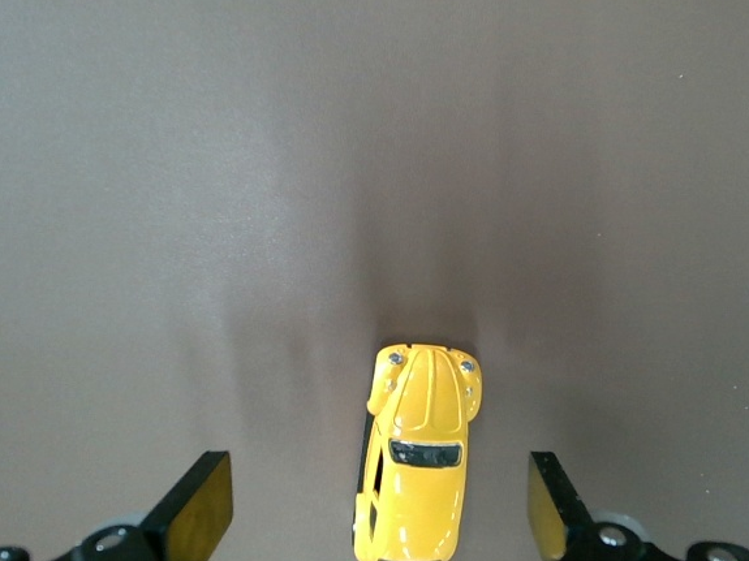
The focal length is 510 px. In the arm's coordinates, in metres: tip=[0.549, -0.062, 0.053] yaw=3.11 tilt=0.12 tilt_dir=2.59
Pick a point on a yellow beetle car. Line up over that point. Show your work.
Yellow beetle car: at (416, 474)
Where the gripper would land: (376, 406)
Gap right in the picture ≈ 0.014 m
Gap up in the picture ≈ -0.023 m
Picture right, in the arm's axes = (cos(yaw), sin(yaw)) = (cos(3.11), sin(3.11)) = (-1.000, 0.032)
Picture up, in the arm's axes = (-sin(yaw), cos(yaw)) = (-0.032, -1.000)
Move = gap right × picture right + gap up × picture up = 0.014 × (-1.000, 0.032) + (-0.023) × (-0.032, -1.000) = (-0.013, 0.023) m
Target = tip + move = (0.549, -0.062) + (-0.013, 0.023) = (0.536, -0.039) m
Distance to move = √((-0.013)² + 0.023²) = 0.026 m
Already lined up (within 0.02 m)? 0.026 ≥ 0.02, so no
